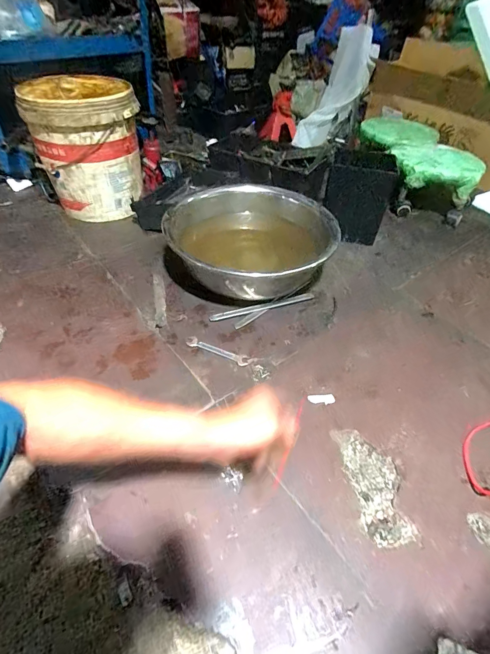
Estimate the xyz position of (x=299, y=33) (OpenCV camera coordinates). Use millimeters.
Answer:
(310, -1687, 1966)

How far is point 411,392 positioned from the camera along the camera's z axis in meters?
0.672

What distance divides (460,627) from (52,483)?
610mm

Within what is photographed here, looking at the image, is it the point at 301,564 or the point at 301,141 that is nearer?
the point at 301,564

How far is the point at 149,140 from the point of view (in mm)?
1142

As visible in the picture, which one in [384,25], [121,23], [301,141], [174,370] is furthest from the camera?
[384,25]

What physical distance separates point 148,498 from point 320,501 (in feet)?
0.882

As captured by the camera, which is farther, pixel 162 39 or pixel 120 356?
pixel 162 39

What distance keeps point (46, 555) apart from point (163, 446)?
308mm

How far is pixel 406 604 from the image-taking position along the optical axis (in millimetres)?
457

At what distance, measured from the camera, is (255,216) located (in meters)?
1.000

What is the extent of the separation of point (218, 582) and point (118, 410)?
30.6cm

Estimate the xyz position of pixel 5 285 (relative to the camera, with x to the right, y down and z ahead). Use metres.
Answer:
(-0.599, -0.103, 0.854)

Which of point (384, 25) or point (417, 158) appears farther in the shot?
point (384, 25)

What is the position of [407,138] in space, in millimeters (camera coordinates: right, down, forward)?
(611, -710, 1291)

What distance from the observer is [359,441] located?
61.7cm

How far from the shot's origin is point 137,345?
735mm

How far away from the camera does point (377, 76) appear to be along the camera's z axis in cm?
144.5

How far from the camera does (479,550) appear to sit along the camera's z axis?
1.669 ft

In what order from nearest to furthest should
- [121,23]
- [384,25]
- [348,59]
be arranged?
[121,23], [348,59], [384,25]

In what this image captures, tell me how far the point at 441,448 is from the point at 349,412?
168 millimetres

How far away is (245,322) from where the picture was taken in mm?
786

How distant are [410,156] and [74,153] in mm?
1046
